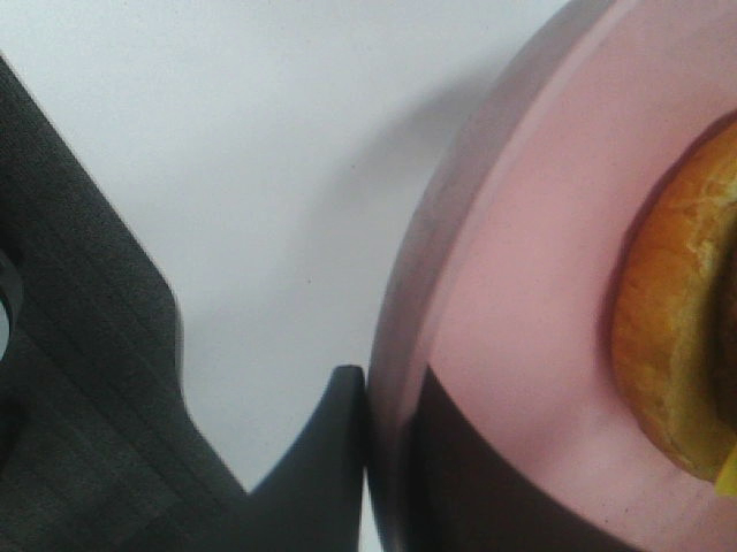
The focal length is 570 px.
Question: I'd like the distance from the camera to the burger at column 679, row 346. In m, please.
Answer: 0.13

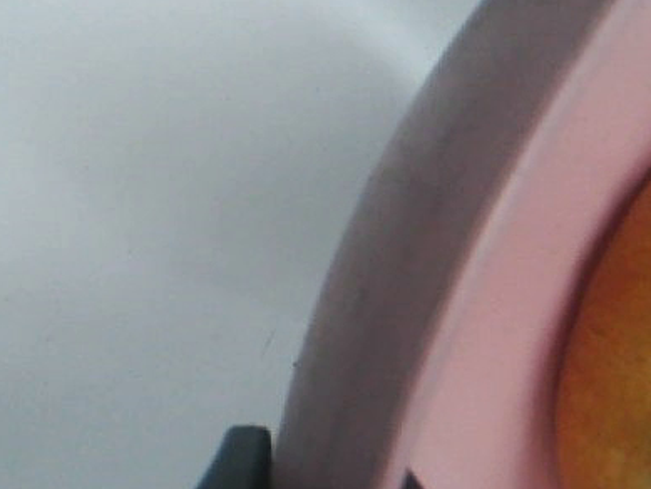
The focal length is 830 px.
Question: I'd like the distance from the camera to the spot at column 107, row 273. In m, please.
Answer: 0.26

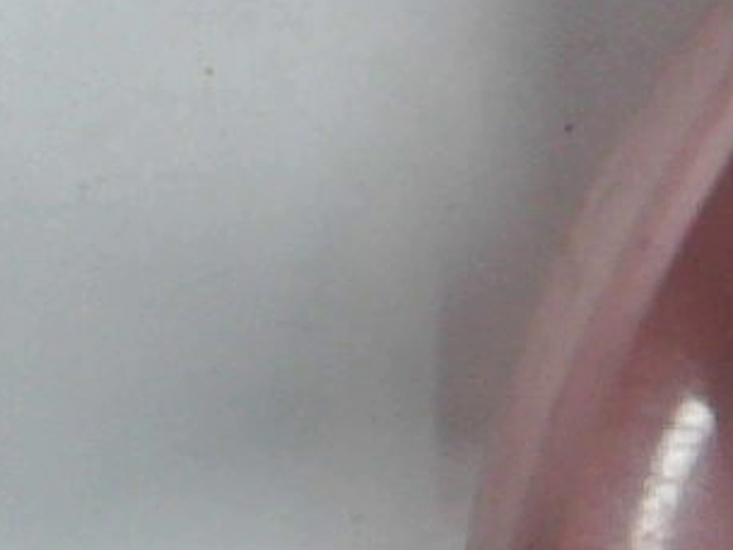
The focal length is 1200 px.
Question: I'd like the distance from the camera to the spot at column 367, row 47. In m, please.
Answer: 0.13

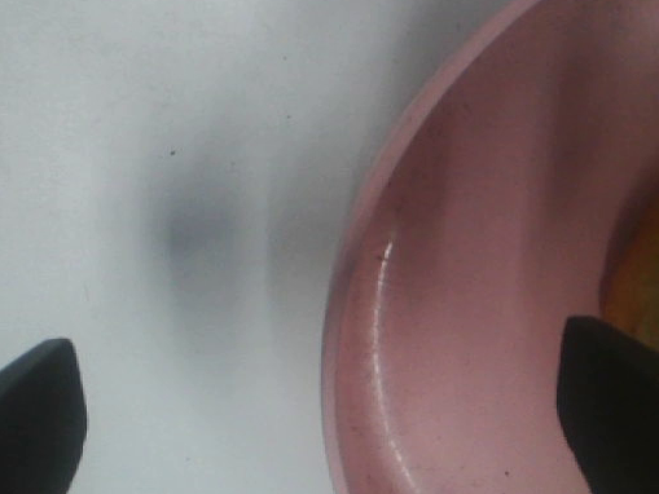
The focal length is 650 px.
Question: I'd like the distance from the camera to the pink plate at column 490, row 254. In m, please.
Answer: 0.17

